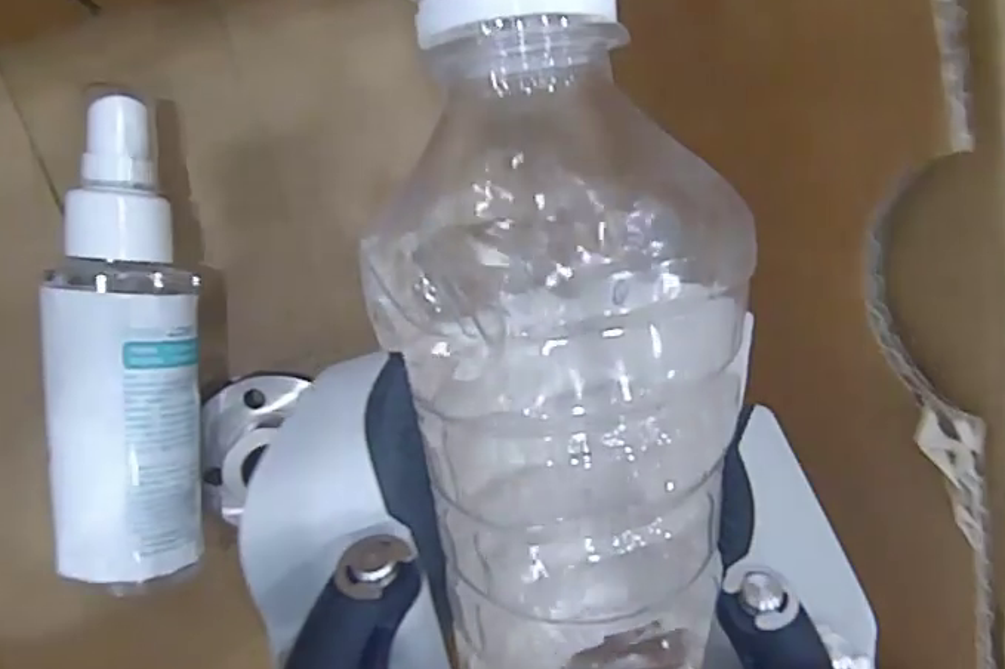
From one end to the other, the spray bottle is roughly 14 centimeters.
